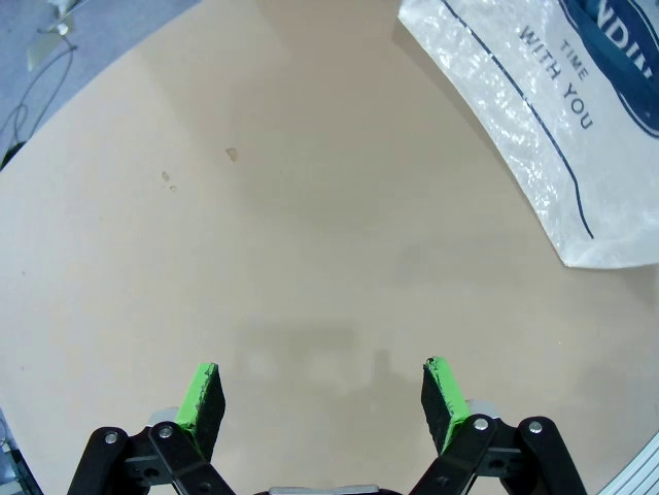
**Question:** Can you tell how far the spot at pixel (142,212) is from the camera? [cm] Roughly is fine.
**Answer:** 28 cm.

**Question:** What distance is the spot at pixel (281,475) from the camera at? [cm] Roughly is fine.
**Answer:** 24 cm.

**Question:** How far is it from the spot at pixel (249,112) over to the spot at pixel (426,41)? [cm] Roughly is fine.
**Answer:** 16 cm.

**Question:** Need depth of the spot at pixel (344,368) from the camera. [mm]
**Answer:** 249 mm.

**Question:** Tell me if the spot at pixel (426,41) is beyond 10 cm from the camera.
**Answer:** Yep.

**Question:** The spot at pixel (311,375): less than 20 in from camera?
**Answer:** Yep.

